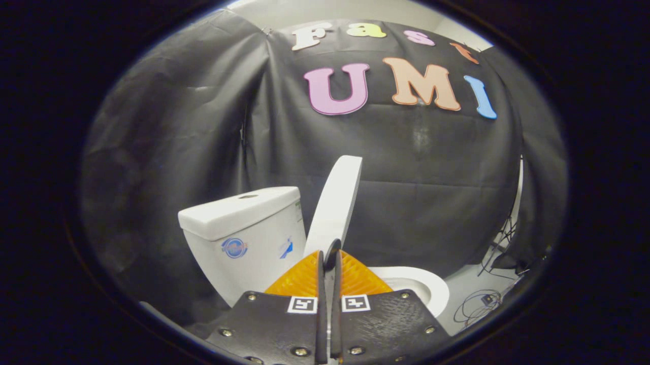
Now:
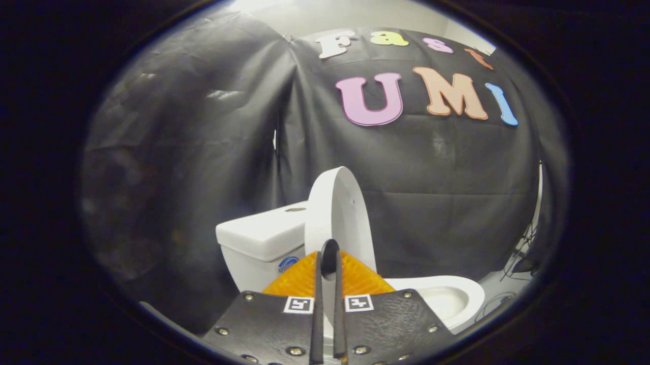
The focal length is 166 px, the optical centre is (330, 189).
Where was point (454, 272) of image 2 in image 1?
[423, 263]
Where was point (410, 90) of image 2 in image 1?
[377, 80]
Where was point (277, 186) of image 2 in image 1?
[242, 175]
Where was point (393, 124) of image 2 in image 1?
[357, 113]
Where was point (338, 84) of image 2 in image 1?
[306, 75]
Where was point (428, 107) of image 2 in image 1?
[394, 97]
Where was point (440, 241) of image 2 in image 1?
[404, 229]
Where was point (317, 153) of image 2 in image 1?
[282, 143]
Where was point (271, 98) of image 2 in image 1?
[240, 91]
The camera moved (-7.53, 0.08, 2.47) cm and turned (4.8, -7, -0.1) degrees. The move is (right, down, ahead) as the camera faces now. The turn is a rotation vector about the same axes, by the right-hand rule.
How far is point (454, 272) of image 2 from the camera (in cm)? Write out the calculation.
Match in image 1: (423, 263)
Lens distortion: too large to triangulate
Depth by eye ≈ 54.8 cm
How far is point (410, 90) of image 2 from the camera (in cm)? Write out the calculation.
Match in image 1: (377, 80)
Lens distortion: too large to triangulate
Depth by eye ≈ 55.2 cm
